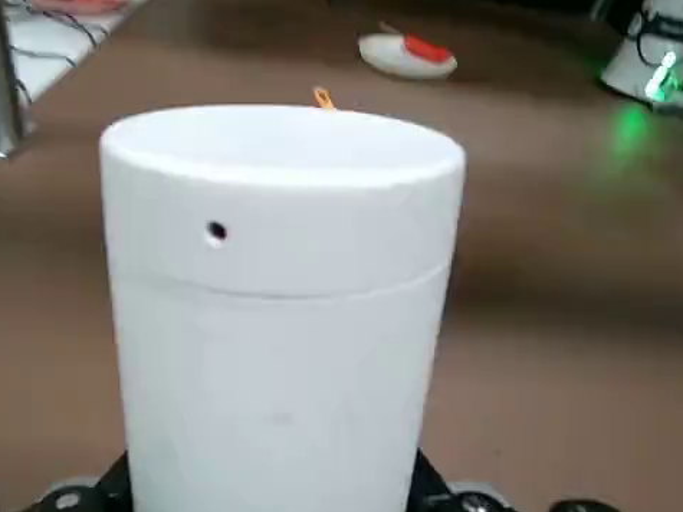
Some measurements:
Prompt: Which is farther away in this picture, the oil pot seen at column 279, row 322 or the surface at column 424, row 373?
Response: The surface at column 424, row 373

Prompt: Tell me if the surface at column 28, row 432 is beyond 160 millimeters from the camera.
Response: Yes

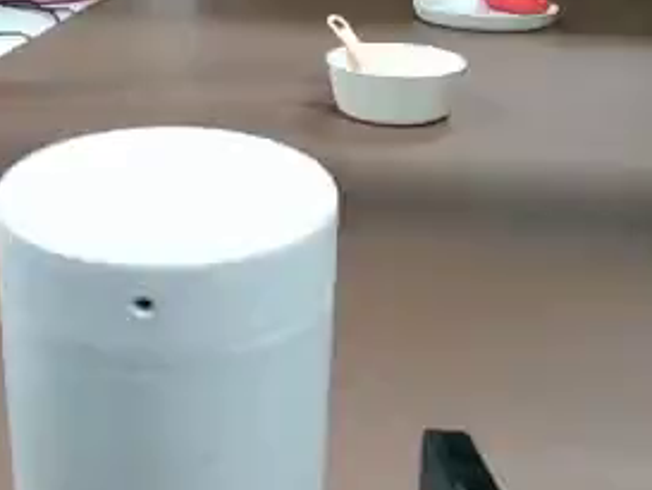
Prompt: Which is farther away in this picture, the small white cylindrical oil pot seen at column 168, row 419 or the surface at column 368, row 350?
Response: The surface at column 368, row 350

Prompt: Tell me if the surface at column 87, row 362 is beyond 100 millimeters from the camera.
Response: Yes

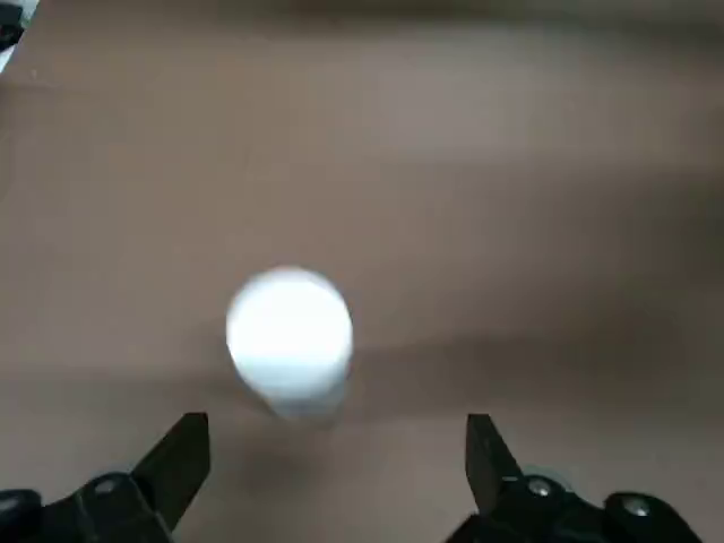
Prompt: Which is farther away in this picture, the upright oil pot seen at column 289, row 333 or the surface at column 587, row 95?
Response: The surface at column 587, row 95

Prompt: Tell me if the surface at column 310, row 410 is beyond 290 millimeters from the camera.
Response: No

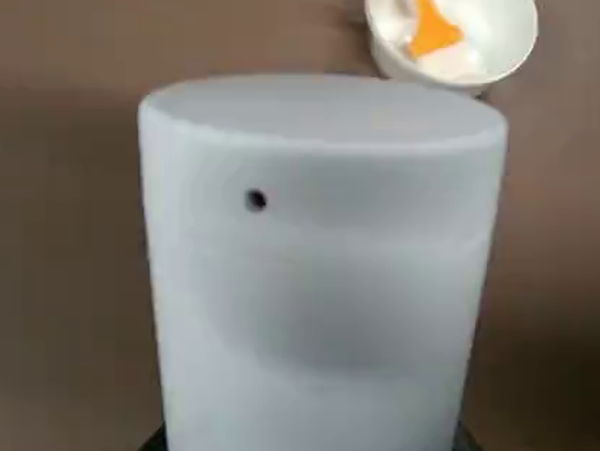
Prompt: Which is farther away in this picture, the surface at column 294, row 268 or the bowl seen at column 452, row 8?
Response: The bowl seen at column 452, row 8

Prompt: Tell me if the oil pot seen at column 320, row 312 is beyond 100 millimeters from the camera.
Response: No

